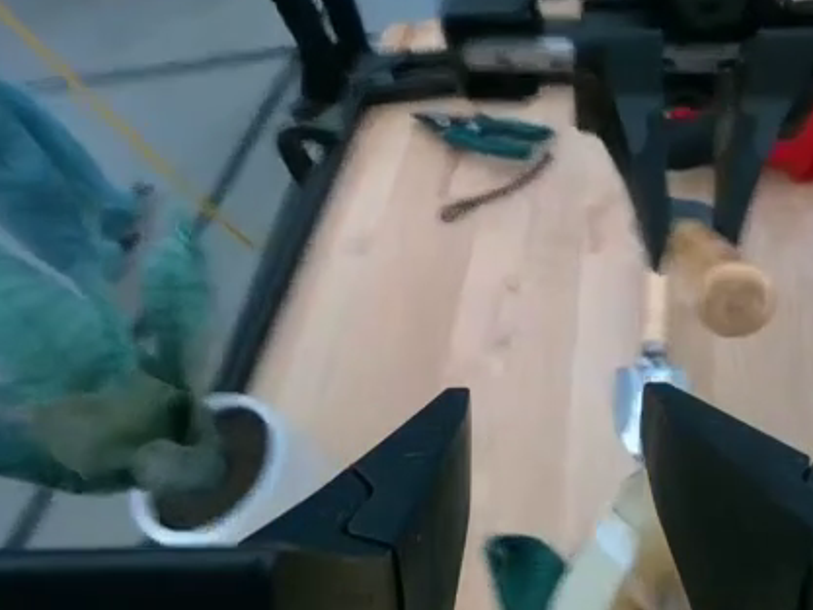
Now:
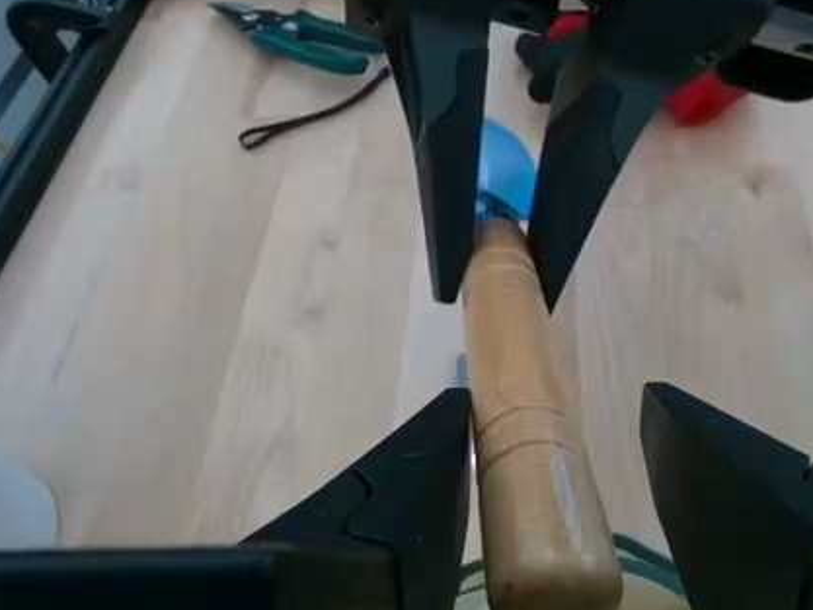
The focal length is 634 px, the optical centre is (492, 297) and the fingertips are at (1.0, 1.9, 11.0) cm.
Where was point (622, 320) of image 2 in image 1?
[753, 344]
